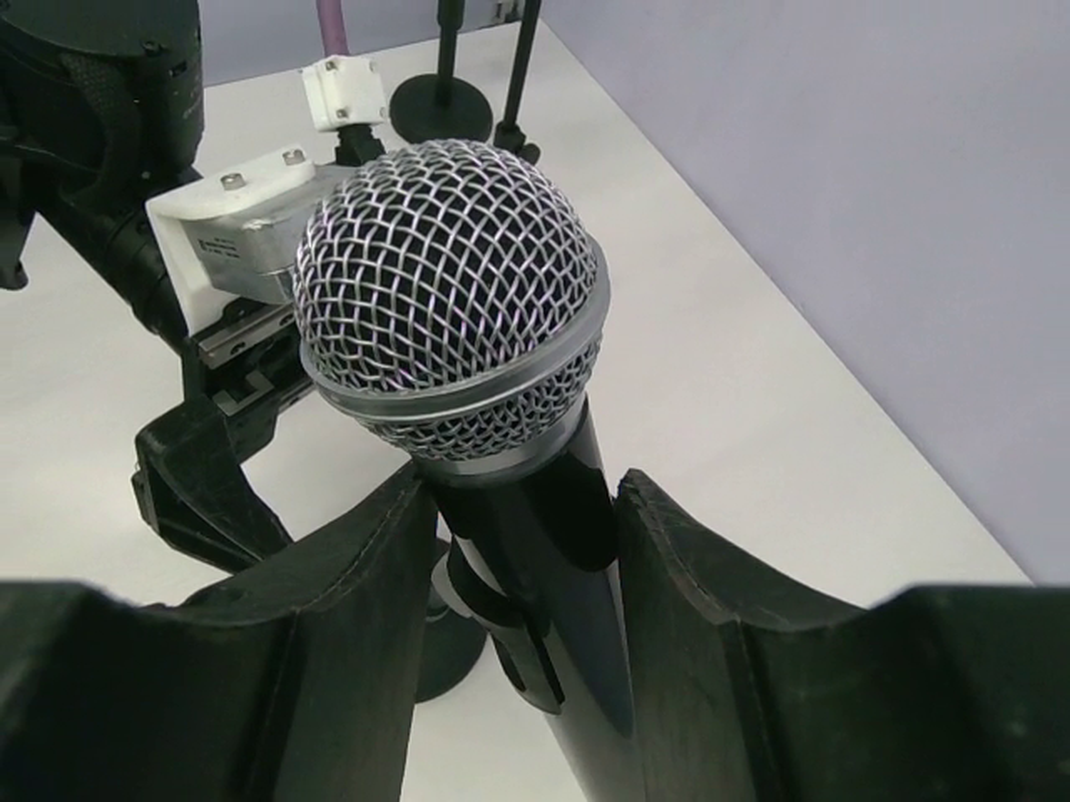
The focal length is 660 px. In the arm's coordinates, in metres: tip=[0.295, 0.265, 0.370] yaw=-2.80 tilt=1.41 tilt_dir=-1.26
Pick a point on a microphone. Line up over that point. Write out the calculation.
Microphone: at (452, 276)
Spot straight below the gripper: (525, 479)
Gap right in the picture: about -0.022 m
Gap up in the picture: about 0.006 m
Picture right, in the arm's axes = (cos(yaw), sin(yaw)) = (cos(-2.80), sin(-2.80)) = (-0.942, -0.335)
Picture up, in the arm's axes = (-sin(yaw), cos(yaw)) = (0.335, -0.942)
Move = gap right * picture right + gap up * picture up = -0.022 * (-0.942, -0.335) + 0.006 * (0.335, -0.942) = (0.023, 0.002) m
Target = tip + move = (0.295, 0.265) + (0.023, 0.002) = (0.318, 0.267) m
Length of the move = sqrt(0.023^2 + 0.002^2) = 0.023 m
Already lined up (within 0.02 m)? 0.023 >= 0.02, so no
